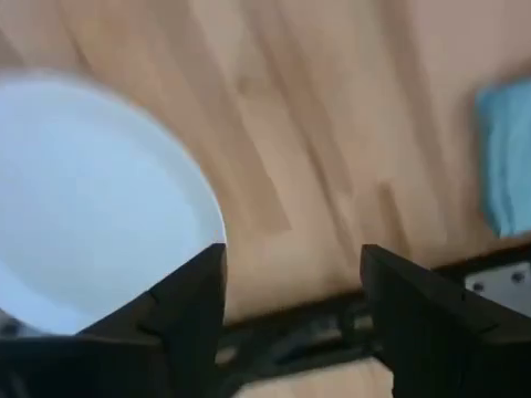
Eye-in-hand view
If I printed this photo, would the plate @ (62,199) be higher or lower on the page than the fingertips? higher
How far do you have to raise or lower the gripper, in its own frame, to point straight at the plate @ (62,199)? down 5.7 cm
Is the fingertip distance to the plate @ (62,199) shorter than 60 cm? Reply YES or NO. YES
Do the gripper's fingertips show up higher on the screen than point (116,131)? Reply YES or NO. NO
